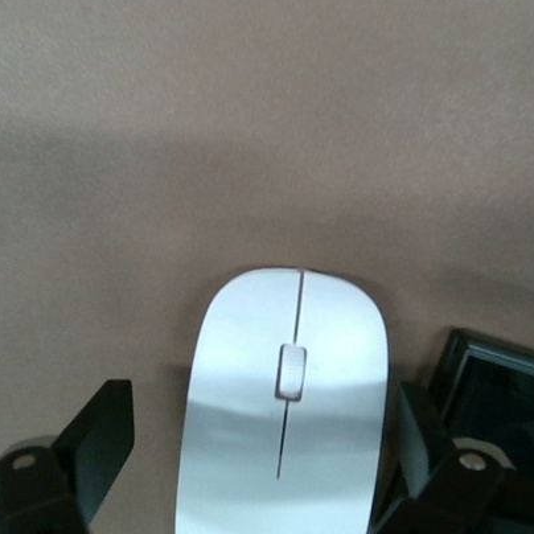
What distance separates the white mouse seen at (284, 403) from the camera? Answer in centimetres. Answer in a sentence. From where the picture was taken, the white mouse seen at (284, 403) is about 13.8 cm away.
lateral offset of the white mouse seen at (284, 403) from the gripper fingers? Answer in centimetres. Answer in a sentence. To be in line with the white mouse seen at (284, 403), the fingertips should slide 0.7 cm right.
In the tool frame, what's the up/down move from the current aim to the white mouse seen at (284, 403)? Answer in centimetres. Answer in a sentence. The gripper's vertical error to the white mouse seen at (284, 403), expressed in its own frame, is 1.6 cm up.
